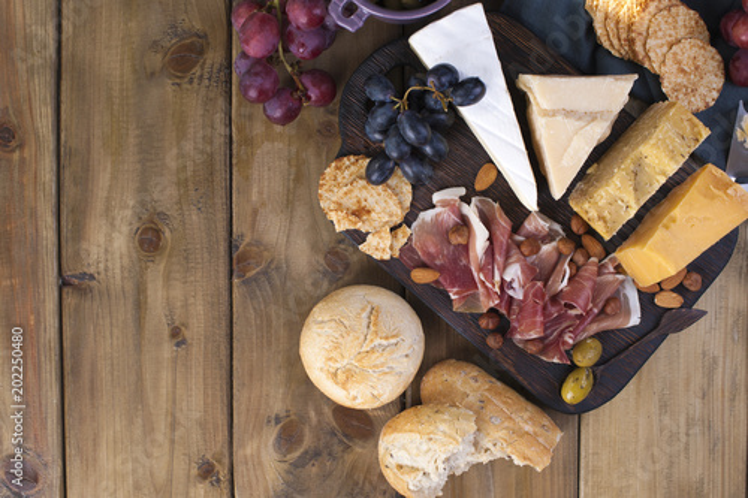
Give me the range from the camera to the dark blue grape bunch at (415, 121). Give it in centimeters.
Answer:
57.7
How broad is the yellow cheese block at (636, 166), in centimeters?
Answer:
4.7
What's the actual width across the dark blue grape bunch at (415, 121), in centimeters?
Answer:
7.7
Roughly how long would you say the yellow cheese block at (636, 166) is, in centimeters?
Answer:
11.2
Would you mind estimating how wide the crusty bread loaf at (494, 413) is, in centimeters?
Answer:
5.4
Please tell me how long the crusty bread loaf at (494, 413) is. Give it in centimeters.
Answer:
11.5
